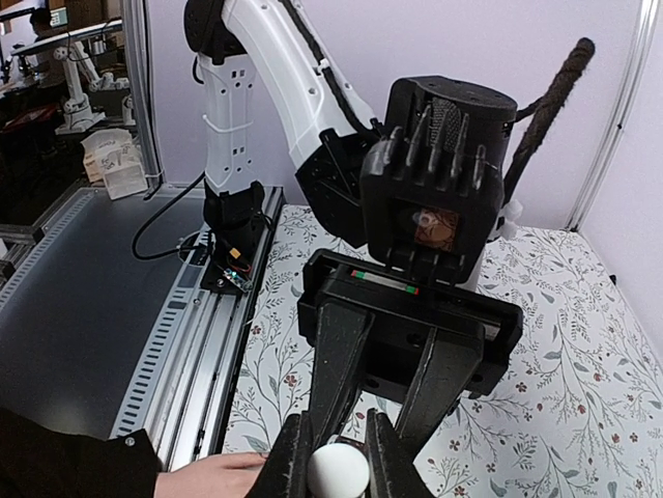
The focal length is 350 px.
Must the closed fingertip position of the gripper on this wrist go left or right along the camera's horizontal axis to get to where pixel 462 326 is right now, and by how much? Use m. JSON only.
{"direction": "right", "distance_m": 0.048}

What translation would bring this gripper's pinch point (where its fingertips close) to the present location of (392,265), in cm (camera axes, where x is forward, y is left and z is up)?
(1.8, -1.8, 4.6)

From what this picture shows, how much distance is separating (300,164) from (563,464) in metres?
0.46

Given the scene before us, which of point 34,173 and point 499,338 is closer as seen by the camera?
point 499,338

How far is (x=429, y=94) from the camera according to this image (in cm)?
16.0

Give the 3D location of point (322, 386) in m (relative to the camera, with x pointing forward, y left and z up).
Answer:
(0.118, 0.003, -0.049)

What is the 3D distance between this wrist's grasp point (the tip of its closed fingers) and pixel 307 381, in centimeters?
34.3

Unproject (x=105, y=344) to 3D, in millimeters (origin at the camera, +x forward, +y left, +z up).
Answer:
(419, 324, -140)

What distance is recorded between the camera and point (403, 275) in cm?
15.0

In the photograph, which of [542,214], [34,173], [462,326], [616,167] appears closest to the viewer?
[462,326]

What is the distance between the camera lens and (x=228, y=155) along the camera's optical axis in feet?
1.38

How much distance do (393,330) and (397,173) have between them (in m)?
0.07

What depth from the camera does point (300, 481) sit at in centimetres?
6.1

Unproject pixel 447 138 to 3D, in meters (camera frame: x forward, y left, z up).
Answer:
(0.079, -0.027, 0.026)

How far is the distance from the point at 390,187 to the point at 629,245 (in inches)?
30.93

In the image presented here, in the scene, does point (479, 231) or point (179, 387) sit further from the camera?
point (179, 387)

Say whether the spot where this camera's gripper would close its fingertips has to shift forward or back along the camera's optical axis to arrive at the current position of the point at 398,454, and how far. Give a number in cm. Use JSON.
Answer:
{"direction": "back", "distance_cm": 2.4}

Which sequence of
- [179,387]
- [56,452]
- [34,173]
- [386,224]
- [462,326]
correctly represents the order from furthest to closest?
[34,173] > [179,387] > [56,452] > [462,326] > [386,224]

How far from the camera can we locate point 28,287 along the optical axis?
474 millimetres

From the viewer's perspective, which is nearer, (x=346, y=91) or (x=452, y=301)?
(x=452, y=301)

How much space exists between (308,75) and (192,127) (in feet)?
1.67

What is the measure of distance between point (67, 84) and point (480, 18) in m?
1.27

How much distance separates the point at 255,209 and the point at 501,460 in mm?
475

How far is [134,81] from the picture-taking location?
58.1 centimetres

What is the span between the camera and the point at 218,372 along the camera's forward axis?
1.354 ft

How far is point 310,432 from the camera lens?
0.08 meters

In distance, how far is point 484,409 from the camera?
15.33 inches
